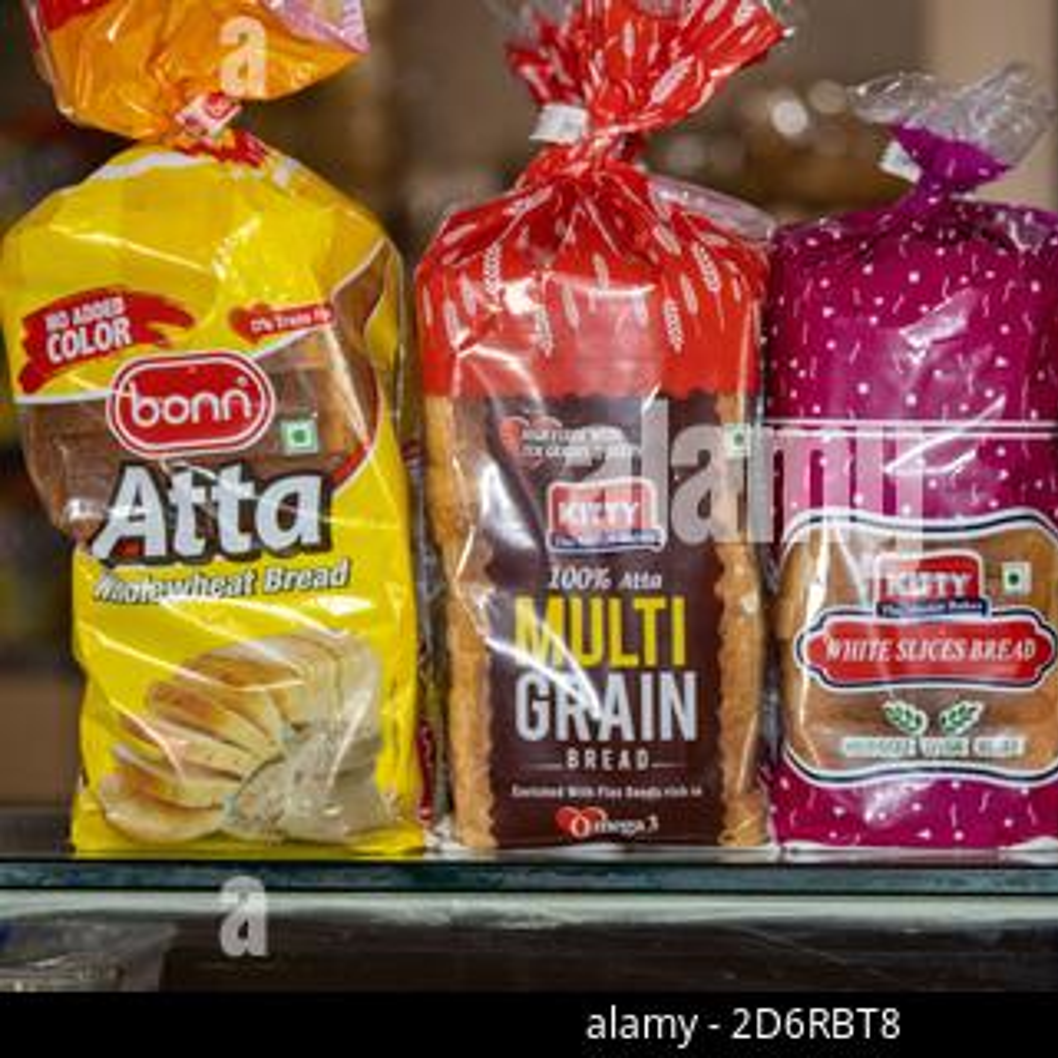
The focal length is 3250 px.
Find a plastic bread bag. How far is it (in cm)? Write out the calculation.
Pixel: (927, 490)
Endpoints: (914, 848), (947, 87)
Span in the image = √((947 − 914)² + (848 − 87)²) = 762 px
Actual span ≈ 27.0 cm
Distance from the camera = focal length × actual span / span in the image = 3250 × 27.0 / 762 = 115.2 cm
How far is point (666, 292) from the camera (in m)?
1.141
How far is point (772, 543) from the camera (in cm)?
116.4
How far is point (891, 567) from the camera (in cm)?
114.6
